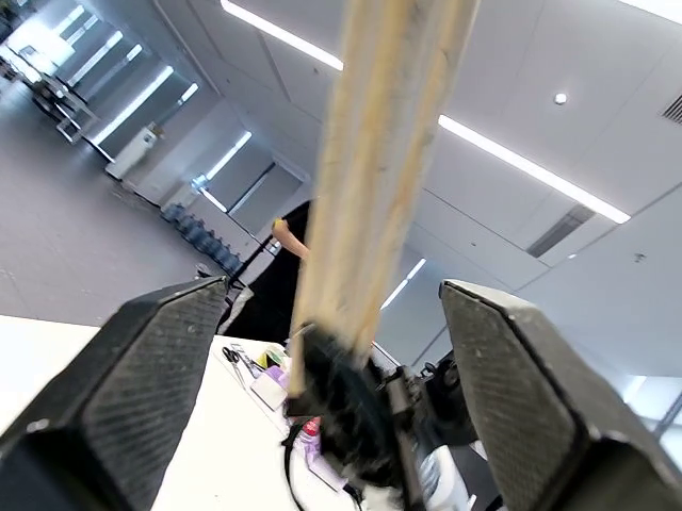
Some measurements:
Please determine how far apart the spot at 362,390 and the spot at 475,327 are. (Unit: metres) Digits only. 0.085
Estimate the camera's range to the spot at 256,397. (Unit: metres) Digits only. 0.868
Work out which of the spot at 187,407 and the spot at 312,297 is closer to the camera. spot at 187,407
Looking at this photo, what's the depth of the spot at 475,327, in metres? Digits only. 0.077
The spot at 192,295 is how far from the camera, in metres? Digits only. 0.081
